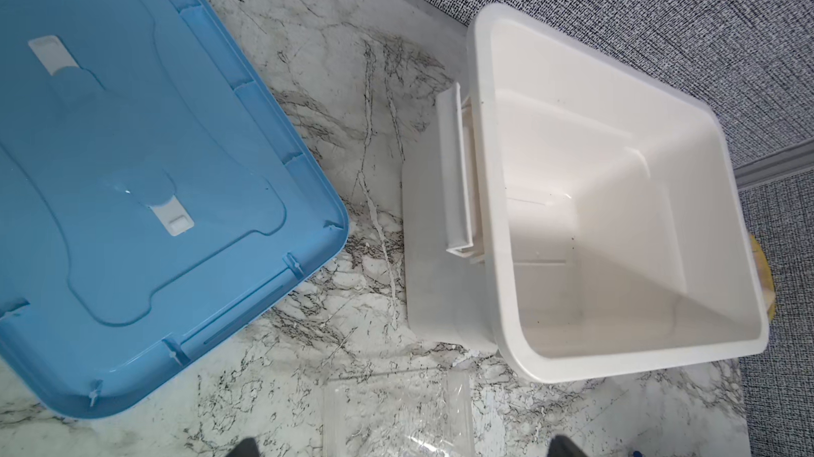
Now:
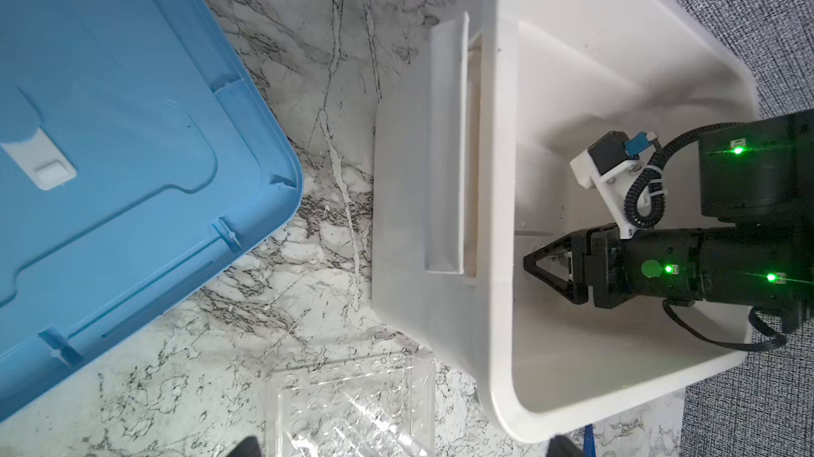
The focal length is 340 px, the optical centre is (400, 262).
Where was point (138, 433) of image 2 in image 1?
[223, 428]
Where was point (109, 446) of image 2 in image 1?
[202, 437]
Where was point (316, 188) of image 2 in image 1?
[358, 229]
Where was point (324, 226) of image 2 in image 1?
[366, 259]
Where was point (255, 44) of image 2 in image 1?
[312, 131]
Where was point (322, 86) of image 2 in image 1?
[359, 155]
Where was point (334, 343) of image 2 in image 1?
[378, 357]
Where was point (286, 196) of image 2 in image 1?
[336, 235]
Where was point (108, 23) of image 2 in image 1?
[219, 126]
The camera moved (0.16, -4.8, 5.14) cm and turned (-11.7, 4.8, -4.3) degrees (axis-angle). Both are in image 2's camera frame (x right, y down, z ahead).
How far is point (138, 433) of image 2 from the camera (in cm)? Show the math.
In image 1: (223, 428)
Lens distortion: small, but non-square pixels can throw off triangulation
Depth by eye ~ 21.7 cm
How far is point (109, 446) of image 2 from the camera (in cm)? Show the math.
In image 1: (202, 437)
Lens distortion: small, but non-square pixels can throw off triangulation
Depth by eye ~ 21.0 cm
